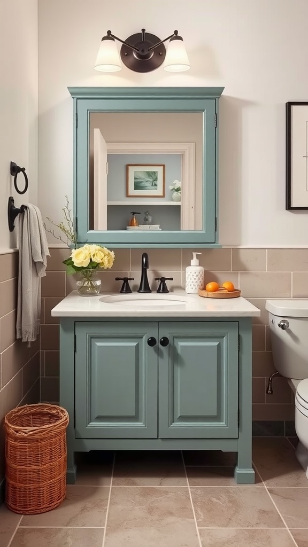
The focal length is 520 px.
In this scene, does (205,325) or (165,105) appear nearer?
(205,325)

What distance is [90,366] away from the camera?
2176mm

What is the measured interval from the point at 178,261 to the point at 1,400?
44.2 inches

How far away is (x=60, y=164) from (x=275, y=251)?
1191 mm

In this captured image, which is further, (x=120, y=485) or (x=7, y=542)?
(x=120, y=485)

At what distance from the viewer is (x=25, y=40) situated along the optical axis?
94.7 inches

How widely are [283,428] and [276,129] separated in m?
1.55

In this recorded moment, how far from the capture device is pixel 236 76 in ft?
8.65

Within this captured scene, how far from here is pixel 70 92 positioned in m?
2.55

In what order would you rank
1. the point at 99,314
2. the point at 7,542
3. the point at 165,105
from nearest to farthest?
the point at 7,542 → the point at 99,314 → the point at 165,105

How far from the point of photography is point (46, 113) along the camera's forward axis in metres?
2.66

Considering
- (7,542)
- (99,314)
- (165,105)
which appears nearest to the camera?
(7,542)

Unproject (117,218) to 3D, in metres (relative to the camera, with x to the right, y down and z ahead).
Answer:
(-0.18, -0.27, 2.60)

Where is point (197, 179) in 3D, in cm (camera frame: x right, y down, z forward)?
(21, -47, 259)

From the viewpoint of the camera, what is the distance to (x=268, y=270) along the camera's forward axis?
2.69m

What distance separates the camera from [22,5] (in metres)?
2.32

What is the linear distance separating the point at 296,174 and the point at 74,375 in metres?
1.48

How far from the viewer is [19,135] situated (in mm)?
2320

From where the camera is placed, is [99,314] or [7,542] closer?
[7,542]

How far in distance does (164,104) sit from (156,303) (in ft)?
3.21

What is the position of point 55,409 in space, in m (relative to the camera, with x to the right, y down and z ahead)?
(-0.42, 0.58, 2.21)

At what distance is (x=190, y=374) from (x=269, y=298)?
0.74 m

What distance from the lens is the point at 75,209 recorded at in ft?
8.54
